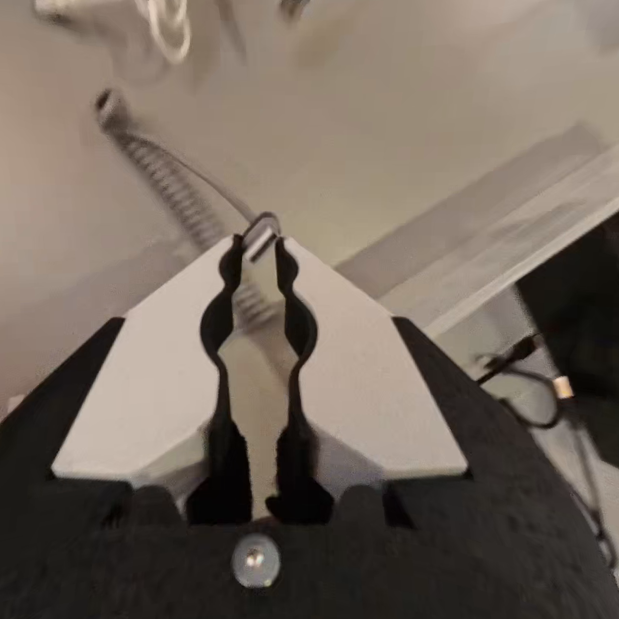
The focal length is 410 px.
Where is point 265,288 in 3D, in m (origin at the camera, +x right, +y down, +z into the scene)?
(-0.027, -0.014, 0.232)

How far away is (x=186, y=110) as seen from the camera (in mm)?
210

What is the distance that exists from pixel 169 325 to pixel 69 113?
0.172 metres

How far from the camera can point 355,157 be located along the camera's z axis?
24.7 centimetres

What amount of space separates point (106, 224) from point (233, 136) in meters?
0.086

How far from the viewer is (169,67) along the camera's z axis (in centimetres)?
20.5

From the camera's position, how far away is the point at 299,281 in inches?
4.23

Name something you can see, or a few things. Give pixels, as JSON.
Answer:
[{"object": "floppy coiled cable", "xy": [167, 174]}]

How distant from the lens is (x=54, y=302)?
0.193 meters

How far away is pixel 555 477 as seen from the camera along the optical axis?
0.070 meters

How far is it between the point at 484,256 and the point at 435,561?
0.186 metres

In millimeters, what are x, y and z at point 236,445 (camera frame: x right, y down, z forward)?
(-43, 74, 229)

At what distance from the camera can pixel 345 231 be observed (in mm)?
247

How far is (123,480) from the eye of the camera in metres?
0.062

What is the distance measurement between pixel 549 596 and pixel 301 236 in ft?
0.660
